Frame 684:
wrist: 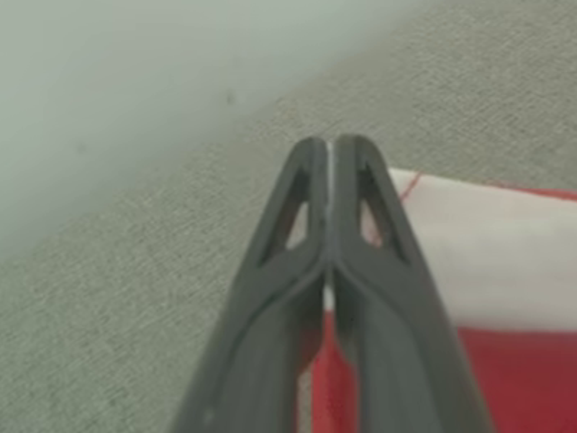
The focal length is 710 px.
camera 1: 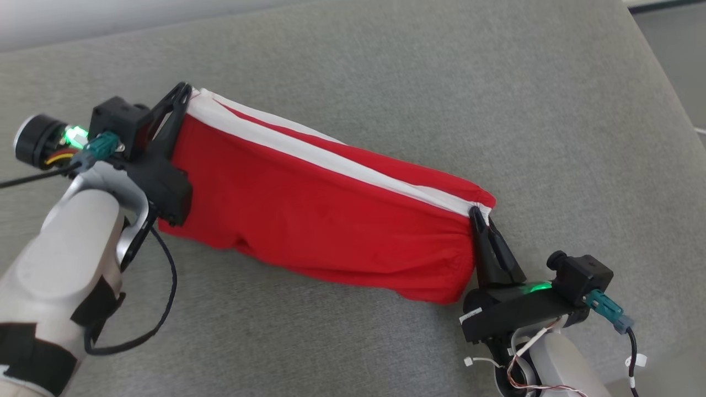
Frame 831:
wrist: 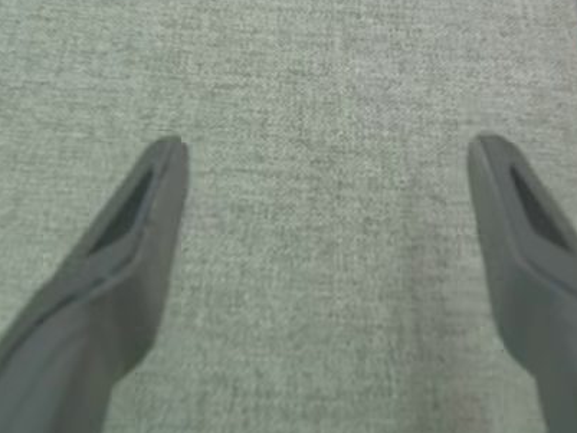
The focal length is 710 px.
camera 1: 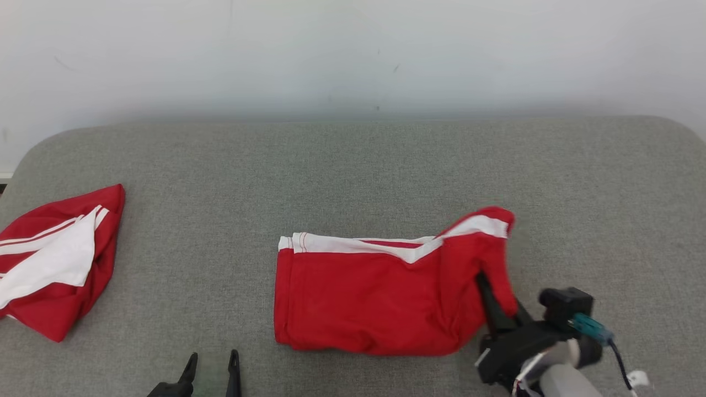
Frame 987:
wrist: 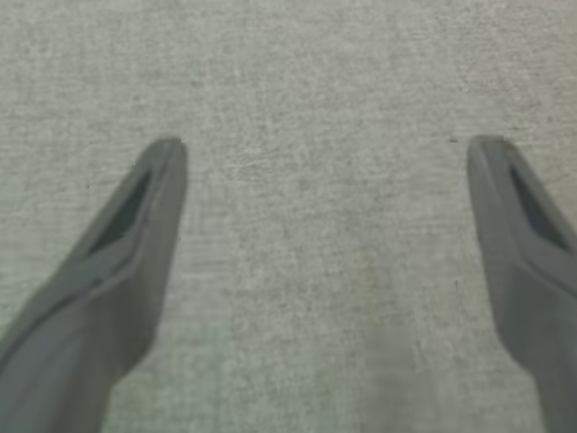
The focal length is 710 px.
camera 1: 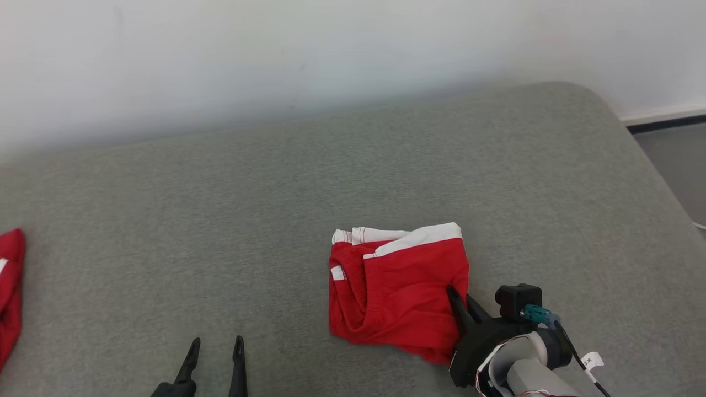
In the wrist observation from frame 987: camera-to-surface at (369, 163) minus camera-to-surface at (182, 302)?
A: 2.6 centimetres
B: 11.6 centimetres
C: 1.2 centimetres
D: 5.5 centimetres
A
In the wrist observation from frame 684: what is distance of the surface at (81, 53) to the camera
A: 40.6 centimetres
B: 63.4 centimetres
A
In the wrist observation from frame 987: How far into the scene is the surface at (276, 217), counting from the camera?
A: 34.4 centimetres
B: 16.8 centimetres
B
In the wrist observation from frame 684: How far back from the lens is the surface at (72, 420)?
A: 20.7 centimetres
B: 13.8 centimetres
A
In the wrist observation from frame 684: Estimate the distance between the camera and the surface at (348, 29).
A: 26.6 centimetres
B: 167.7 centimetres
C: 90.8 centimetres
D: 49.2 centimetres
D
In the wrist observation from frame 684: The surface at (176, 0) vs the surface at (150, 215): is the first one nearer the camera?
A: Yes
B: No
B
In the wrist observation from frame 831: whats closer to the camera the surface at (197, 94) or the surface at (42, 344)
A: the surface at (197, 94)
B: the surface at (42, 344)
B
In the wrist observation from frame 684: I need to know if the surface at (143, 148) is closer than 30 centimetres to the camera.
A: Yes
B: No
B
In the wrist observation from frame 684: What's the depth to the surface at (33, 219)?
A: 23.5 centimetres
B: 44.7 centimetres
B
